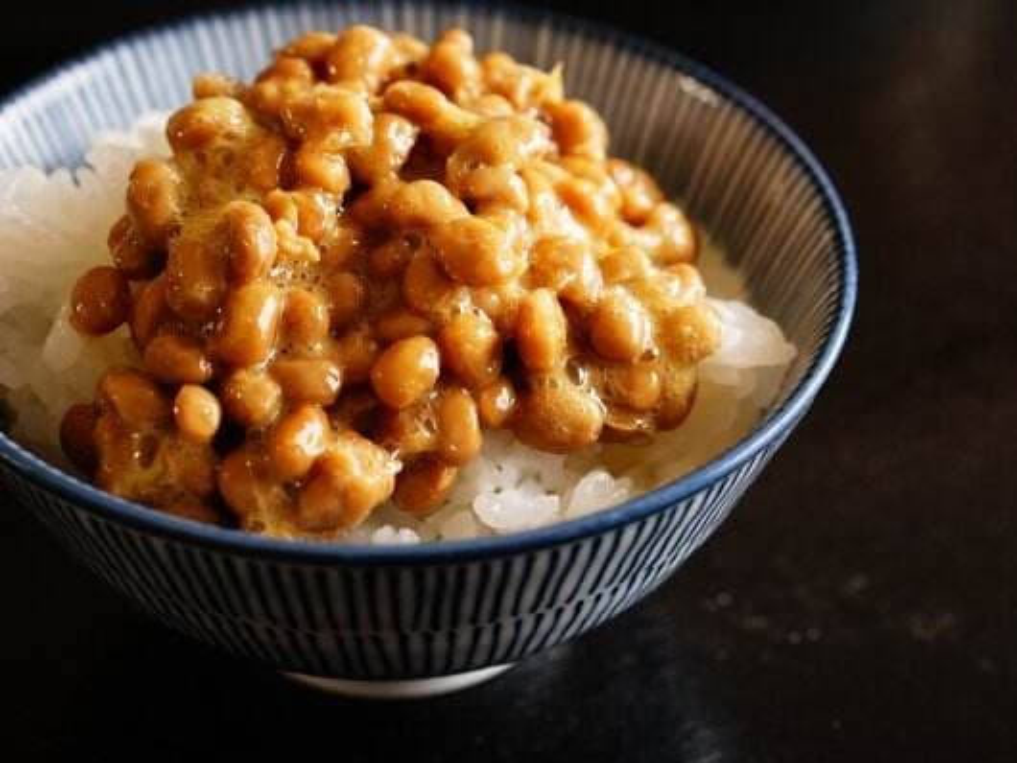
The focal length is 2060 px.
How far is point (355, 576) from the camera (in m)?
0.25
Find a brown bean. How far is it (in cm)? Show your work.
Position in the image: (346, 485)
Edge pixels: (304, 528), (380, 449)
Span in the image = √((380 − 304)² + (528 − 449)²) = 110 px
True span ≈ 1.4 cm
Depth = focal length × true span / span in the image = 2060 × 1.4 / 110 = 26.2 cm
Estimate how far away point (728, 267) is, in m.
0.34
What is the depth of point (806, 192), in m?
0.32
